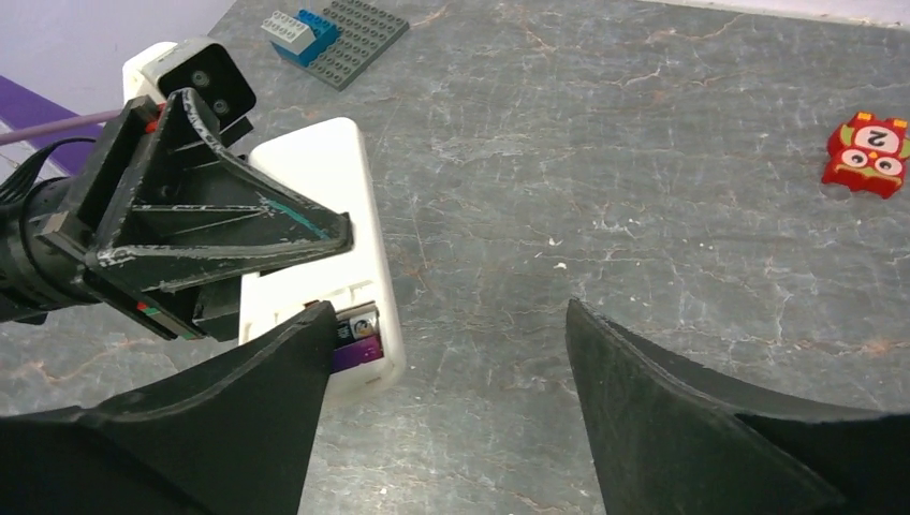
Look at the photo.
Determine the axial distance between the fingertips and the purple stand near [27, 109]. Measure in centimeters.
About 25.1 cm, forward only.
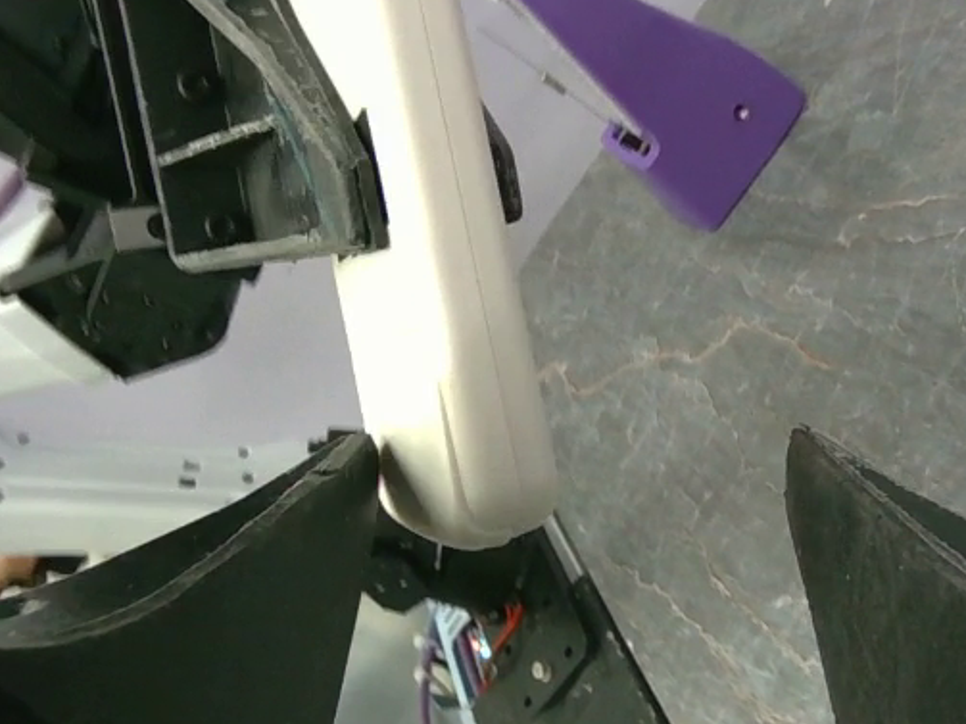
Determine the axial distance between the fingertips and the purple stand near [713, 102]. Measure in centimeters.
About 35.5 cm, forward only.
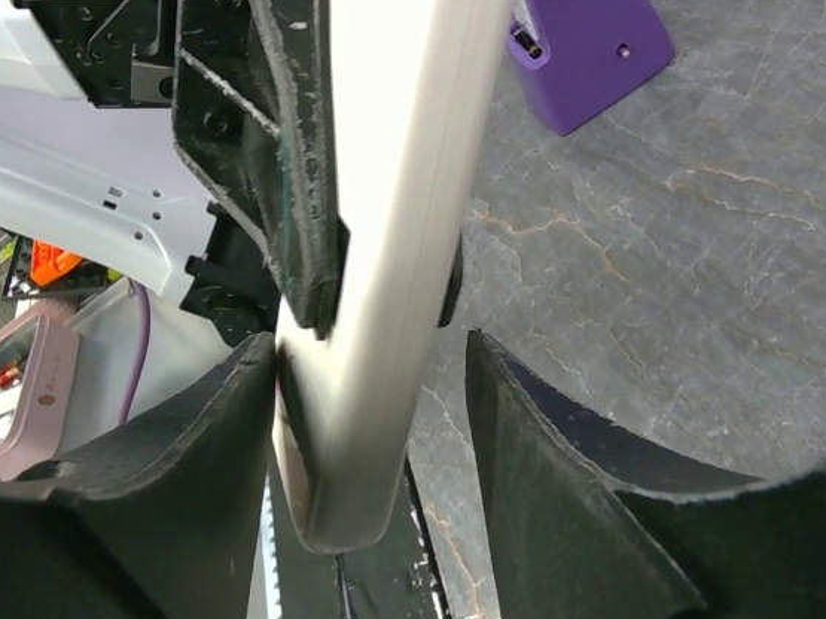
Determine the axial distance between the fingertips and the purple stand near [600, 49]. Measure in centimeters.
About 34.2 cm, forward only.
